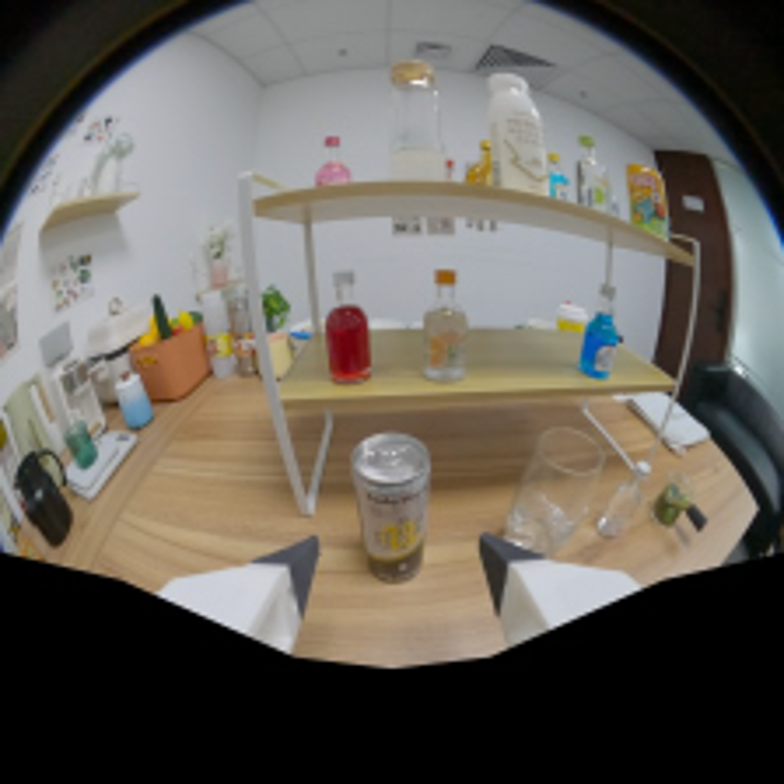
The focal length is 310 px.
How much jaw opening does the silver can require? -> around 4.7 centimetres
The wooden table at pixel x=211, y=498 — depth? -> around 34.5 centimetres
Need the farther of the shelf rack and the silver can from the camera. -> the shelf rack
